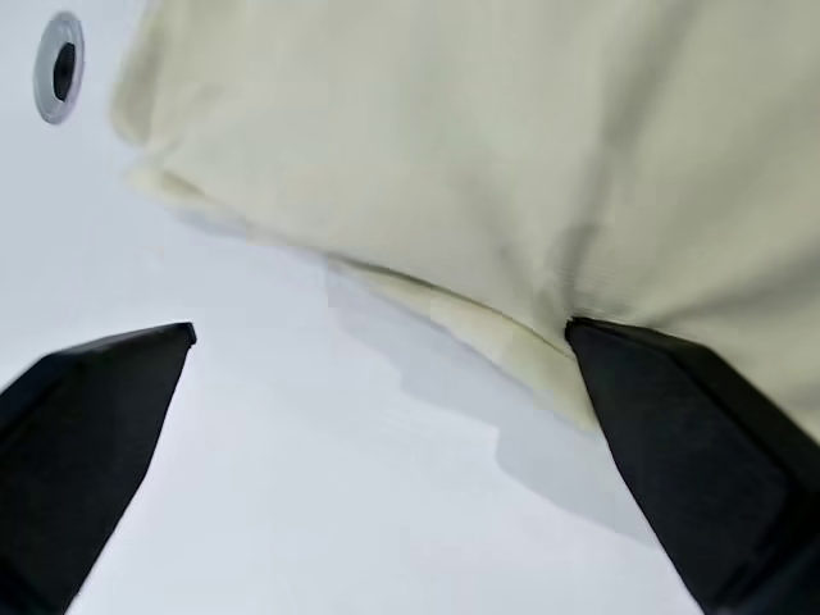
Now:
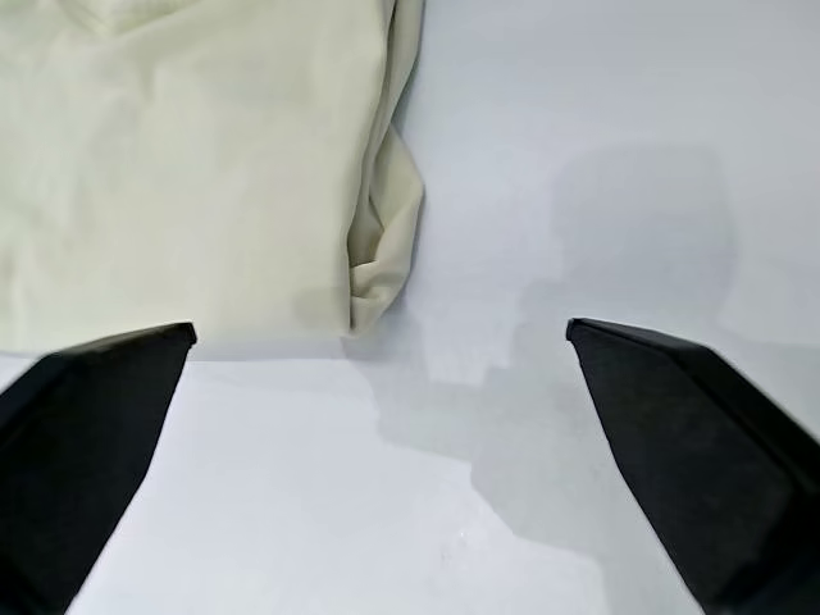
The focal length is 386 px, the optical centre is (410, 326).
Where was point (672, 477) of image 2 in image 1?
on the gripper
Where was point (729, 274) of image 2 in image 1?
out of view
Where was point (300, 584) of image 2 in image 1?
out of view
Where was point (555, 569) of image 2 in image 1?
out of view
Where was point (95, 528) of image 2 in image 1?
on the gripper
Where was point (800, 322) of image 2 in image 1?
out of view
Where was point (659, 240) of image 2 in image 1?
out of view
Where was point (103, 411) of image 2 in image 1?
on the gripper
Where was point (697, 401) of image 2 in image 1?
on the gripper
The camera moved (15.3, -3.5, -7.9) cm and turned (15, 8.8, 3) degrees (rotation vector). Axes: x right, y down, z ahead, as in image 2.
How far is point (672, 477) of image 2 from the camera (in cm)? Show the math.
Same point in image 1: it moves with the camera, so can't triangulate
Depth ~ 6.6 cm
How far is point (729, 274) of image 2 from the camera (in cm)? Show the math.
Same point in image 1: out of view, so can't triangulate
Depth ~ 13.1 cm
